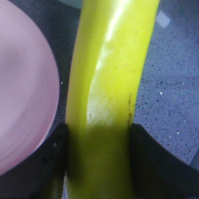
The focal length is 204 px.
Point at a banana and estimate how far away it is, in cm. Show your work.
Pixel: (109, 83)
Endpoints: (68, 93), (135, 102)
Size in pixels = √((135 − 68)² + (102 − 93)²) = 68 px
Physical size ≈ 4.0 cm
Depth = focal length × physical size / size in pixels = 204 × 4.0 / 68 = 12.0 cm
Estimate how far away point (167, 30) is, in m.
0.29
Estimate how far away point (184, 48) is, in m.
0.29
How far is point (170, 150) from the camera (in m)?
0.28
